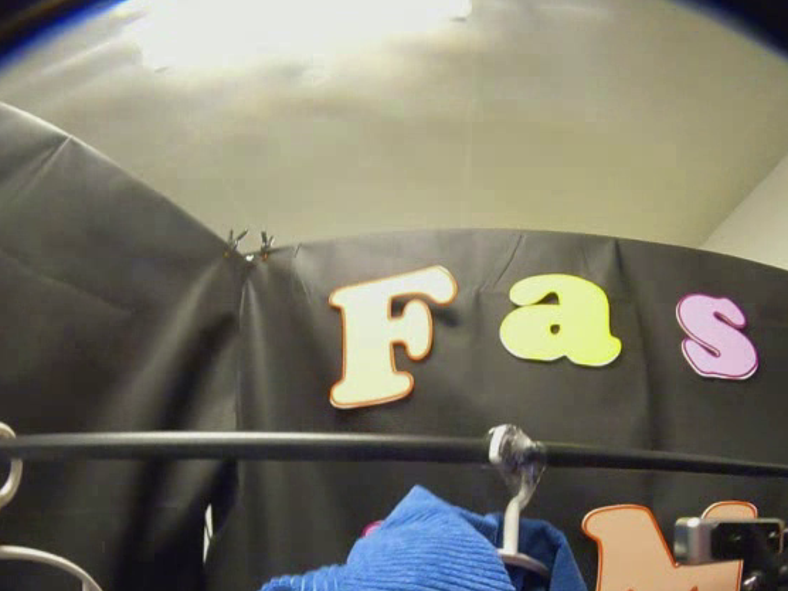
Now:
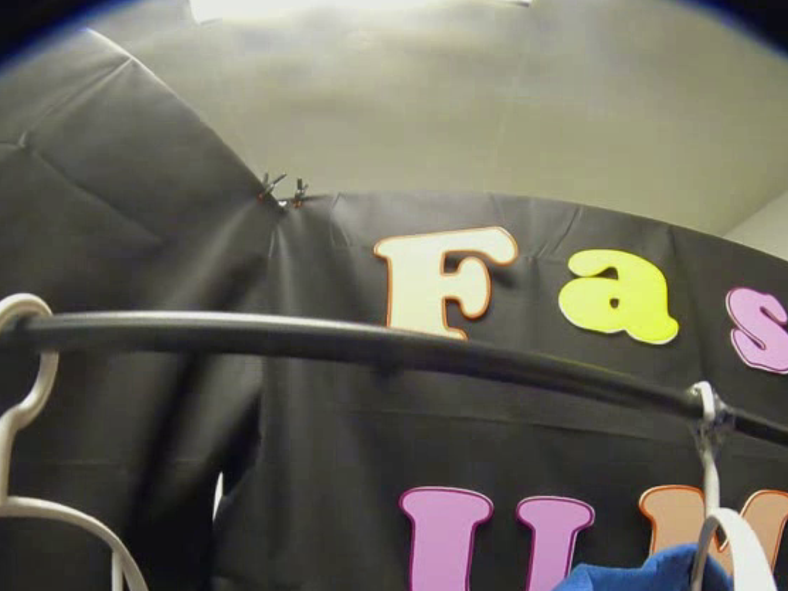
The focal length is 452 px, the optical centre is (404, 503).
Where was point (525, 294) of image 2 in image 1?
[468, 330]
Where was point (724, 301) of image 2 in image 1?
[675, 311]
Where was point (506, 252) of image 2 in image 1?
[446, 292]
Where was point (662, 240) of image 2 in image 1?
[607, 257]
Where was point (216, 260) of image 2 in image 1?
[185, 325]
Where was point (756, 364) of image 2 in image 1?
[709, 373]
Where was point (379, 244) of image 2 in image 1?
[333, 294]
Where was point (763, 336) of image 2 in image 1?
[717, 343]
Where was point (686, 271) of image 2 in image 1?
[633, 285]
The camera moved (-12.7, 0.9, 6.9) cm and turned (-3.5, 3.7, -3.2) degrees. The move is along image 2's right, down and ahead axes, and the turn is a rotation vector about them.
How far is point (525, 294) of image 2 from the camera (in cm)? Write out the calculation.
Same point in image 1: (468, 330)
Lens distortion: too large to triangulate
Depth by eye: about 72.0 cm
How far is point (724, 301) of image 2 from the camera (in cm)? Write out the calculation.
Same point in image 1: (675, 311)
Lens distortion: too large to triangulate
Depth by eye: about 67.1 cm
